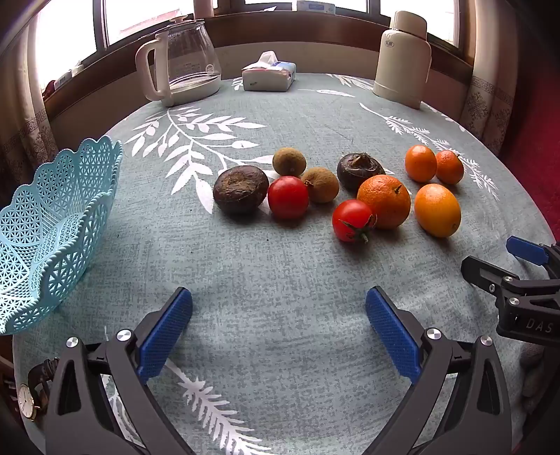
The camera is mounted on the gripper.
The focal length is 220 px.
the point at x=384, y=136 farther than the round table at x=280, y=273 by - 0.12m
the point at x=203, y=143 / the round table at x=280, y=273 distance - 0.19m
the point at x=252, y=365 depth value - 0.09m
